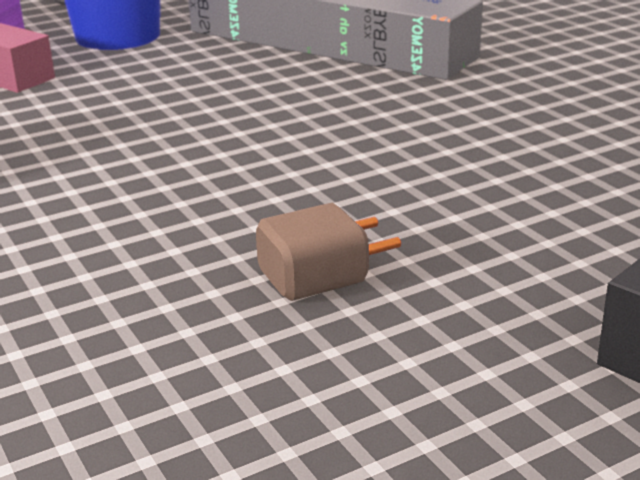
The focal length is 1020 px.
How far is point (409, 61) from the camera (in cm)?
59.3
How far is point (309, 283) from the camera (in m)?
0.378
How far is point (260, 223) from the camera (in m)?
0.391
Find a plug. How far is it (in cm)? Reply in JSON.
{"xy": [316, 250], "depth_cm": 37.4}
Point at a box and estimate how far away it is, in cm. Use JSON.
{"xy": [355, 30], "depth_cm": 60.4}
